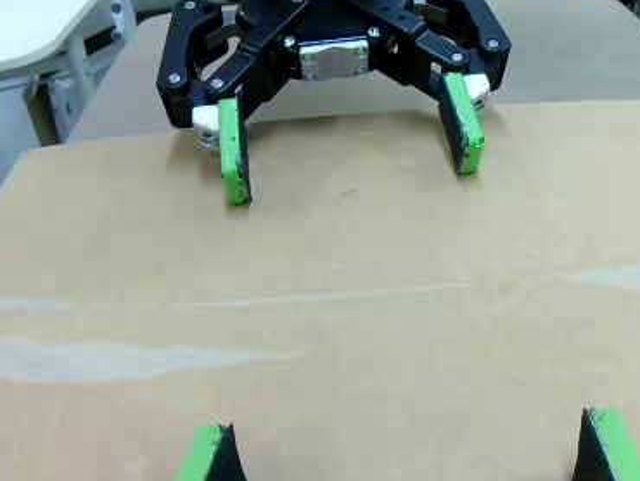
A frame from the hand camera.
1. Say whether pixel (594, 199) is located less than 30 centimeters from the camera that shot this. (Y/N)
Y
